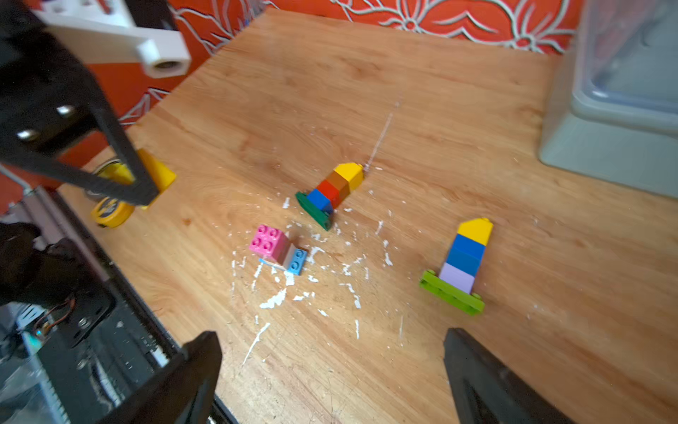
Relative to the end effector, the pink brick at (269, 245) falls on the left.
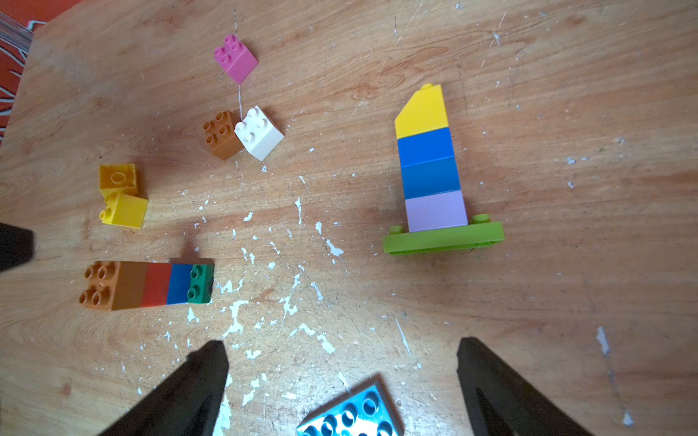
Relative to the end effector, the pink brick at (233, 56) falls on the left.
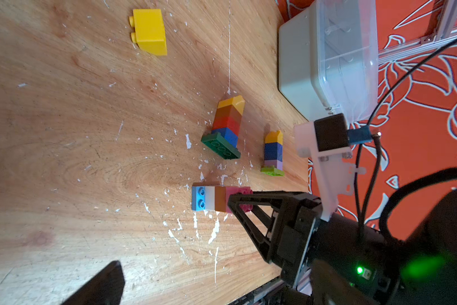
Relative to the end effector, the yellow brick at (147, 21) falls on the left.
